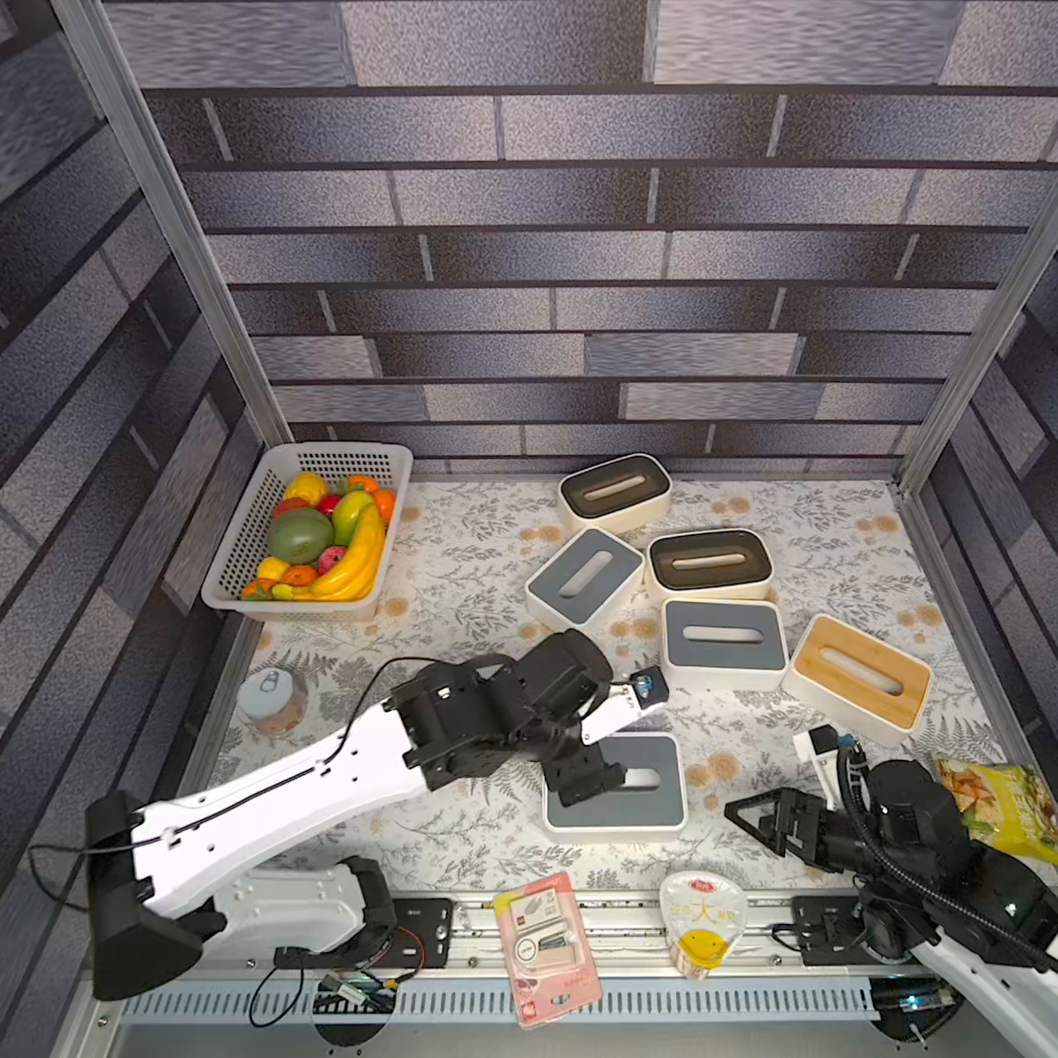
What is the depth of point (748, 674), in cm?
91.4
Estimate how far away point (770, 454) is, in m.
1.25
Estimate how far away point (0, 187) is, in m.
0.61
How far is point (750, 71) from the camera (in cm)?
77.6
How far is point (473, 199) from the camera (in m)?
0.88
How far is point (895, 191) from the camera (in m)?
0.88
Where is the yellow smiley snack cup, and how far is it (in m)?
(703, 912), 0.689 m
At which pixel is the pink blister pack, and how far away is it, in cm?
(547, 949), 72.9 cm
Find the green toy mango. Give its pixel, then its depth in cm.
(300, 535), 103.0 cm
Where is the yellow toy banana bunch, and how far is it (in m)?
(351, 579), 0.976 m
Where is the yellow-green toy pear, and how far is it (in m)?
(348, 506), 1.076 m
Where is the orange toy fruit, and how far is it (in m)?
(384, 500), 1.112 m
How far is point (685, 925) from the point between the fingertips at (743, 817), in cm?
13.4
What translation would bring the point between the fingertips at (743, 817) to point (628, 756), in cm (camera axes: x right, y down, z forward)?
-12.8, -4.3, 8.4
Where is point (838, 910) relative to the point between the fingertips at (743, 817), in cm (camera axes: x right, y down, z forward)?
11.7, 11.8, 1.7
